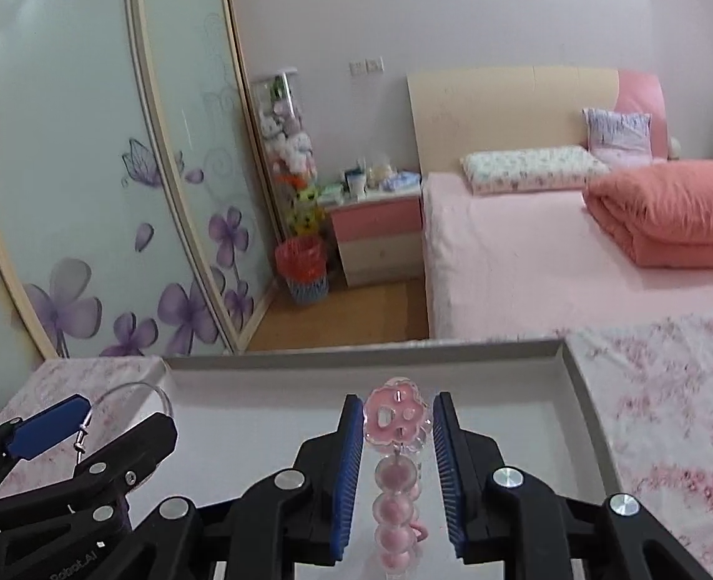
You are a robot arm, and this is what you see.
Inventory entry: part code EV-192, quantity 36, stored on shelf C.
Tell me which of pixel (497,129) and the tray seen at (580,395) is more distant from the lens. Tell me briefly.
Looks like pixel (497,129).
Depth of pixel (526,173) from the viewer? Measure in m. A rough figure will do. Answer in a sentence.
It's about 1.5 m away.
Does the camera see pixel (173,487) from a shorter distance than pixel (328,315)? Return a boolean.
True
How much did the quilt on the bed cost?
I can't tell from the photo.
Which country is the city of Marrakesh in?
Morocco
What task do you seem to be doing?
Handling a pink beaded charm over a tray
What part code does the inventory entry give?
The part code is EV-192.
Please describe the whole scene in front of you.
I'm in a bedroom, with my gripper over a shallow white tray on a flower-patterned surface, and a pink beaded item is between my jaws. Behind it are a bed with pink bedding, a small nightstand and a red-lined waste basket. On the left are sliding doors decorated with purple flowers and a butterfly.
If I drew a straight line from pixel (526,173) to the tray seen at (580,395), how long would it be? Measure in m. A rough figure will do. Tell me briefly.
approx 1.5 m
